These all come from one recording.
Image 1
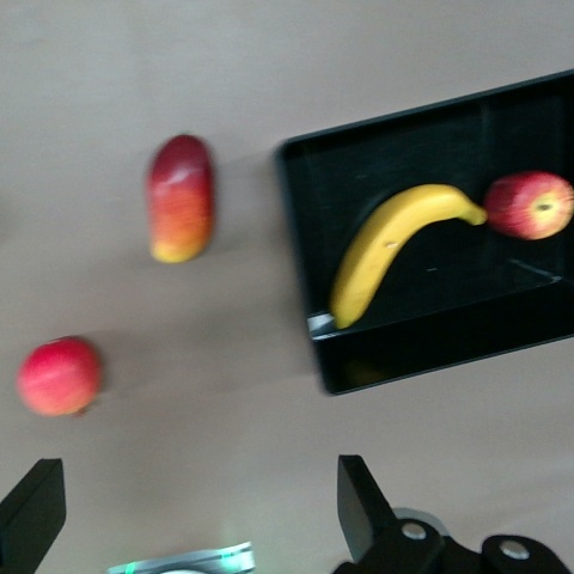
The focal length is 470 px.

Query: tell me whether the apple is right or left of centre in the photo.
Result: right
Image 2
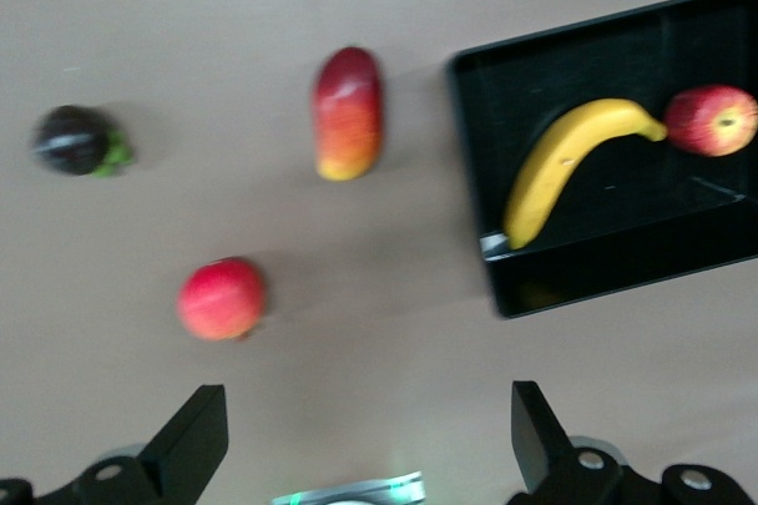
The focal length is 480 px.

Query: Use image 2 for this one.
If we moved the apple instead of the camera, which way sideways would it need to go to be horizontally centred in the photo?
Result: left
